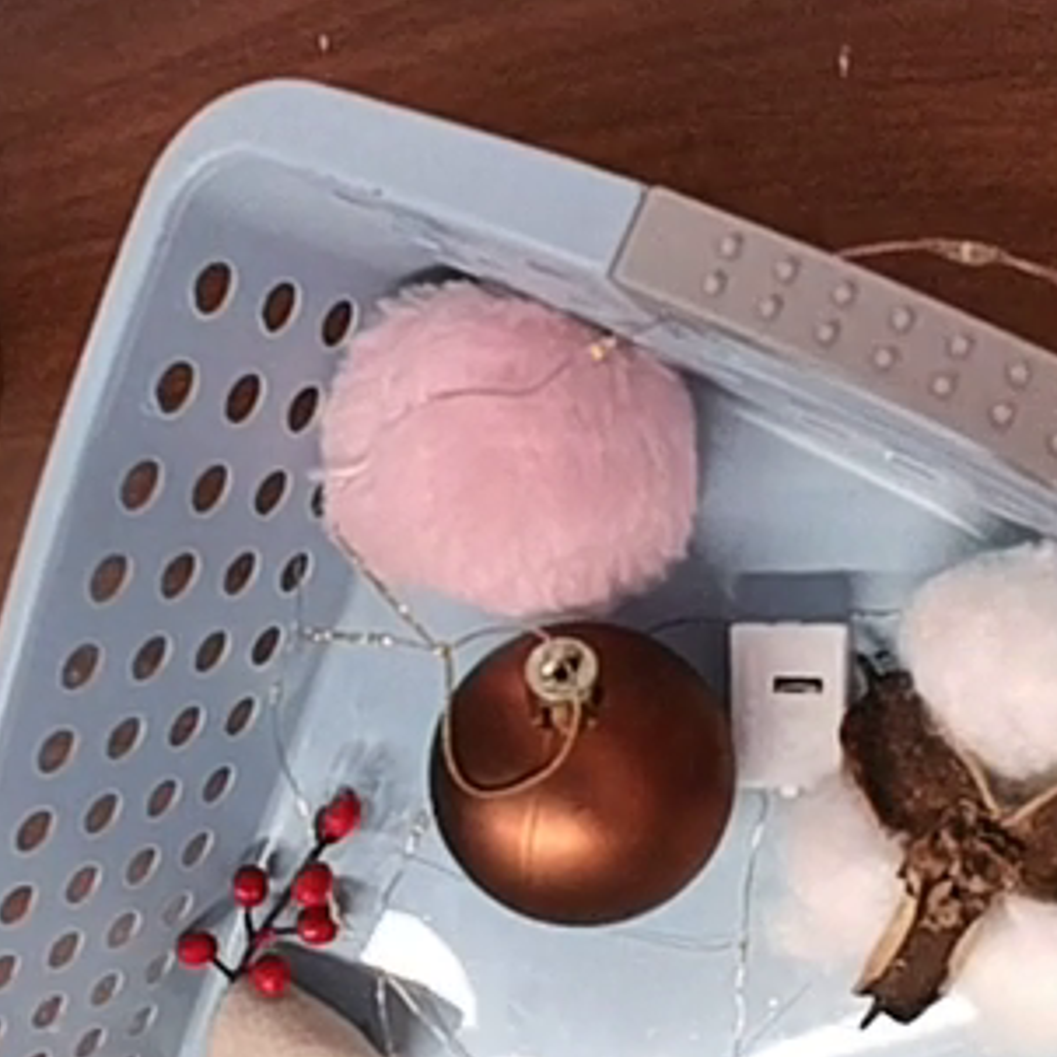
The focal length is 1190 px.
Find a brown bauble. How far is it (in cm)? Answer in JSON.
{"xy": [586, 775], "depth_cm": 16.6}
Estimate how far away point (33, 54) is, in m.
0.253
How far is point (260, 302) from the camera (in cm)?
16.4
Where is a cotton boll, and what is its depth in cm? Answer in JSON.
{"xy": [981, 806], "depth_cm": 16.7}
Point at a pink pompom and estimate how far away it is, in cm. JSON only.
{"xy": [509, 446], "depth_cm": 16.5}
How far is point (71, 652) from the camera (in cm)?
16.5
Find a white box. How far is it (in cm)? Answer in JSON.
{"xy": [796, 673], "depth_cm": 18.5}
